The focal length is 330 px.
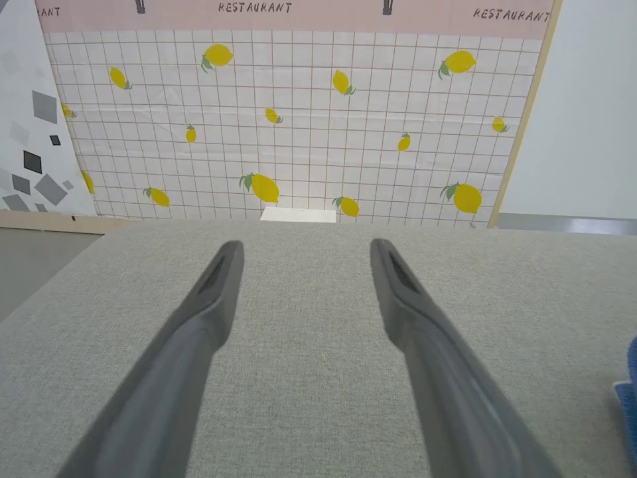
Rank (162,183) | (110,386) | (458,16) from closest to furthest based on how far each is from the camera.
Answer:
(110,386)
(458,16)
(162,183)

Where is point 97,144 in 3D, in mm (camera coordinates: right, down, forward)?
(-659, -282, 901)

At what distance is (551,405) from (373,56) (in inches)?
30.62

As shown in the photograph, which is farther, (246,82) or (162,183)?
(162,183)

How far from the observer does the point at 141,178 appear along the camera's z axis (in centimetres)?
95.6

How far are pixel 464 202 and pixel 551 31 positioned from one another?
44.4cm

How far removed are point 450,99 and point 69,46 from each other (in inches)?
38.90

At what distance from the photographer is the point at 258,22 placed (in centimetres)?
74.0

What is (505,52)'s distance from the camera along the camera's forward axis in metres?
0.768

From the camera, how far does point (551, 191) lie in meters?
1.133

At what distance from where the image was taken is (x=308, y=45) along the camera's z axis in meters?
0.766

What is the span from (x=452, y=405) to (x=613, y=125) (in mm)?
1339

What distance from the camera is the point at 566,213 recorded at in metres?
1.173

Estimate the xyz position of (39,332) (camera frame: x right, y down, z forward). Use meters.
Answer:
(-0.256, 0.087, 0.276)

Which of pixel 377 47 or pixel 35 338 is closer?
pixel 35 338

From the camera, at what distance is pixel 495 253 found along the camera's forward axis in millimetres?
410

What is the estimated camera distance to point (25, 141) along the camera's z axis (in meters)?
0.892

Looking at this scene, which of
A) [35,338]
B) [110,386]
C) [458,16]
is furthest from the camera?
[458,16]

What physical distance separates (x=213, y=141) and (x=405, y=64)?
53.8 cm

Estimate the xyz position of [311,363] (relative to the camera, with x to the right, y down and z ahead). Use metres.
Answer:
(-0.006, 0.096, 0.256)

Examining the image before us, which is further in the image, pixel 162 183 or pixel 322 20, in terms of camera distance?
pixel 162 183

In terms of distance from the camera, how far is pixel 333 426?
217mm

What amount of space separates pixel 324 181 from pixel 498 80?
497mm
